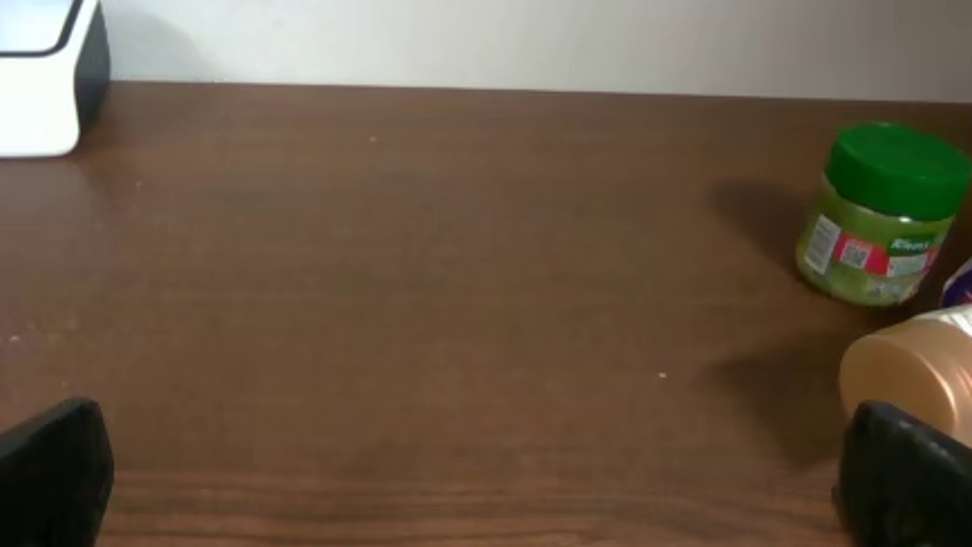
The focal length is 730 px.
Prompt: Which way should the camera pan to bring the tan cap at (917, 367) to the centre of the view, left or right?
Response: Right.

Prompt: Is the green-lidded jar lost if only the right half of the frame is kept?
Response: No.

Prompt: With a gradient filter shading the lower part of the frame, which of the tan cap at (917, 367) or the green-lidded jar receives heavier shading?
Response: The tan cap.

